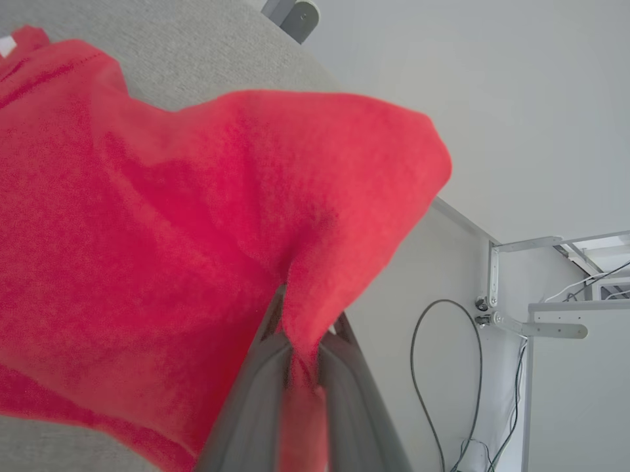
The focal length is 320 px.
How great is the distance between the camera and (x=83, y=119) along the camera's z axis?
155 millimetres

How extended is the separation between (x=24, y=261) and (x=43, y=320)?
0.03 meters

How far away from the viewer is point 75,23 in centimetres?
19.0

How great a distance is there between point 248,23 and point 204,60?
0.251ft

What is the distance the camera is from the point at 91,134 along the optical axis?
153 millimetres

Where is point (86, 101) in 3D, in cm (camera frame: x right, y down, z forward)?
(-11.7, -6.9, 15.8)

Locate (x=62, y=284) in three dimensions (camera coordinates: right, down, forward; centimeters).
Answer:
(-11.5, 2.2, 13.9)

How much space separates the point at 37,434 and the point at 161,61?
0.778 feet

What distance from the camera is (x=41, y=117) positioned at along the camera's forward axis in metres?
0.15

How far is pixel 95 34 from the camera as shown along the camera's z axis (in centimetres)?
19.6

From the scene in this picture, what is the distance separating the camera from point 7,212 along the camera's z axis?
141 millimetres

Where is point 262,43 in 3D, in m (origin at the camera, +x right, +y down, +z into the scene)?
(-0.049, -0.179, 0.296)

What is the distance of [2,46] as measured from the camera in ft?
0.50

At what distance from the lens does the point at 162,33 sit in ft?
0.75

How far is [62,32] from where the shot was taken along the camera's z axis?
183 mm
